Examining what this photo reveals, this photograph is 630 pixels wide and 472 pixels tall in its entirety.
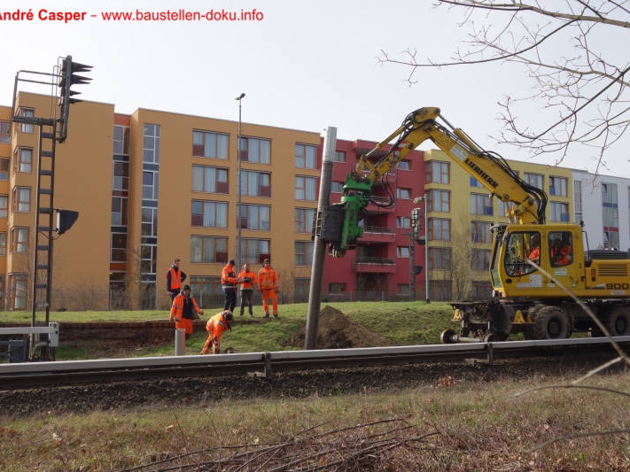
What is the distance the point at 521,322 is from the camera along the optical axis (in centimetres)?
1506

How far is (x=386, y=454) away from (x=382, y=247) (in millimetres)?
54594

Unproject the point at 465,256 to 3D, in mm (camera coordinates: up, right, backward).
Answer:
(-1725, 12754, -56285)

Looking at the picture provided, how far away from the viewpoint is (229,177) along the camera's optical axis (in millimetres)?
51813

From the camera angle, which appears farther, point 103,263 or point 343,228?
point 103,263

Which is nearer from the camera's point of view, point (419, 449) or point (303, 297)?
point (419, 449)

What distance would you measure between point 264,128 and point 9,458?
48640 millimetres

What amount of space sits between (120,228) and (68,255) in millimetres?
4618

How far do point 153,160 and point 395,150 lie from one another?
119 ft

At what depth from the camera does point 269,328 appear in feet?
56.1

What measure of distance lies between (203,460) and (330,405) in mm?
3424

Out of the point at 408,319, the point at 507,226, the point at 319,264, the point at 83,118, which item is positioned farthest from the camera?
the point at 83,118

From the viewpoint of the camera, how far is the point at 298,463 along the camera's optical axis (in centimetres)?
500

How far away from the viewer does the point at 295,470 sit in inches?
190

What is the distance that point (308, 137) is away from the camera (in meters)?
55.1

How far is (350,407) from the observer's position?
805 centimetres

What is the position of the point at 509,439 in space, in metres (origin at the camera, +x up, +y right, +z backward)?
(-1.85, 1.76, -6.02)

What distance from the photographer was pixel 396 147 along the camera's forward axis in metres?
15.8

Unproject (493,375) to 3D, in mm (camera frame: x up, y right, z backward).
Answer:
(-2394, 3065, -11439)

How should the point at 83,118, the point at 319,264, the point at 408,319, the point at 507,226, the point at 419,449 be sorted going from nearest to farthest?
the point at 419,449 < the point at 319,264 < the point at 507,226 < the point at 408,319 < the point at 83,118

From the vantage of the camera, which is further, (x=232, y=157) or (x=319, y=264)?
(x=232, y=157)

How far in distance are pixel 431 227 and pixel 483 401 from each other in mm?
54448

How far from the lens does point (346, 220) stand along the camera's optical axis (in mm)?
13685
